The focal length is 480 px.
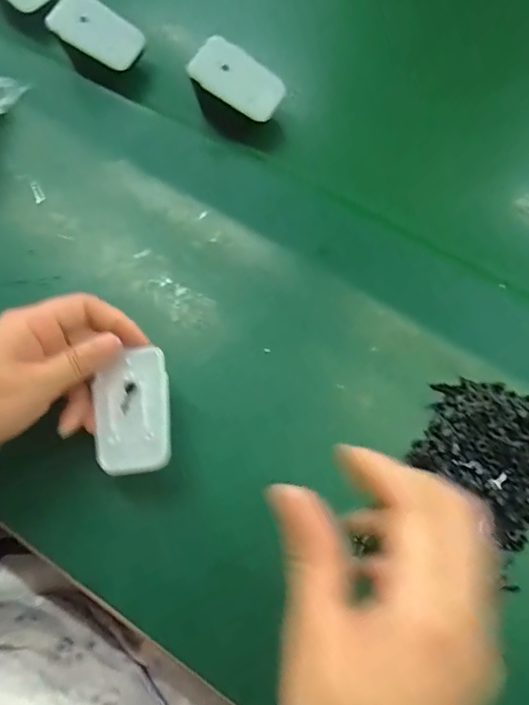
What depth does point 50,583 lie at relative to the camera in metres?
0.376

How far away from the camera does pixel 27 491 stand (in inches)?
12.72

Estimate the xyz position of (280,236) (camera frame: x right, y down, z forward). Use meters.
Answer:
(0.012, -0.084, 0.352)

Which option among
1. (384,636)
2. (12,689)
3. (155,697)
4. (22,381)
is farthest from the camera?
(155,697)

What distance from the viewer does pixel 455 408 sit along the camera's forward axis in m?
0.298

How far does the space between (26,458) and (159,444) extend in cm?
10.5

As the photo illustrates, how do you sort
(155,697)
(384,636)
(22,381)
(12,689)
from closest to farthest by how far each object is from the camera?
(384,636) → (22,381) → (12,689) → (155,697)

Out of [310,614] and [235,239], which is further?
[235,239]

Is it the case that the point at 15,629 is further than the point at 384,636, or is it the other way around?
the point at 15,629

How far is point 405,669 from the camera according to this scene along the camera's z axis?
156mm

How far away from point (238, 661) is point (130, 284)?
29.4cm

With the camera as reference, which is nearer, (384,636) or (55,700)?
(384,636)

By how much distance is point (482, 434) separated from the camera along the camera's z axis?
28.8 centimetres

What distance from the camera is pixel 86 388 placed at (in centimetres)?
28.2

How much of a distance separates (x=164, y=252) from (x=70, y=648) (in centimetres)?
27.5

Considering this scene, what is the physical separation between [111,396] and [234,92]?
23.5 cm

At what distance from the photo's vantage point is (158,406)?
270 mm

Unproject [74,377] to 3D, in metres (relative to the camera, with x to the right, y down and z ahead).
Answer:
(-0.108, 0.014, 0.275)

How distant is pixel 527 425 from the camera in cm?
29.2

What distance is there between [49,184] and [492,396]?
1.118ft

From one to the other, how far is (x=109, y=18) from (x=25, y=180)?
0.144m

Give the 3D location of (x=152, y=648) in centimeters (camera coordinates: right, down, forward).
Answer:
(-7.6, 20.2, 33.0)

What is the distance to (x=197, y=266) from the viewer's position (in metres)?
0.334
